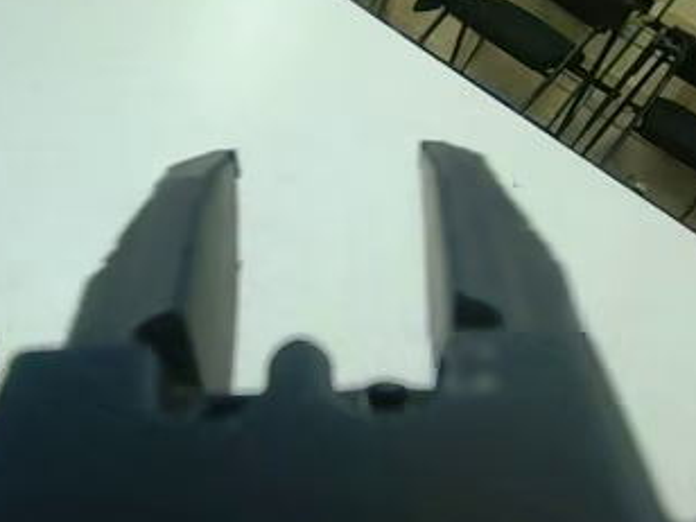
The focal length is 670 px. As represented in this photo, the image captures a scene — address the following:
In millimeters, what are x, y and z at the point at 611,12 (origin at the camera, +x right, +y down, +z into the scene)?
(926, -873, 2319)

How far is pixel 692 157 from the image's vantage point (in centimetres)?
207.3

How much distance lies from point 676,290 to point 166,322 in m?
0.50

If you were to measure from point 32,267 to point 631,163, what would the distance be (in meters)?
2.54

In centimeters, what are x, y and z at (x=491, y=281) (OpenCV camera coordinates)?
(1.7, 0.2, 8.1)

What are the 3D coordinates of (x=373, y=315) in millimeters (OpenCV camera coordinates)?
(13, 26, 333)

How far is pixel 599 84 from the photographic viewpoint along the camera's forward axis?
8.015 feet

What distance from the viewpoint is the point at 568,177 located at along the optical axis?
0.58m

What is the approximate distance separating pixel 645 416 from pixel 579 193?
237 mm

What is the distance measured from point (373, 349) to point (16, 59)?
9.83 inches

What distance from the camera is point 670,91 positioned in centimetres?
245.3

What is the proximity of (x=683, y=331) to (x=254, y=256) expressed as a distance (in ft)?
0.99

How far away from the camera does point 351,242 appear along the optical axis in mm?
368

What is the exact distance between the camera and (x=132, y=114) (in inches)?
14.44

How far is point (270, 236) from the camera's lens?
343 mm

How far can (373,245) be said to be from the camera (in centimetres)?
37.5

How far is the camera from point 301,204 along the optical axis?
0.37 m
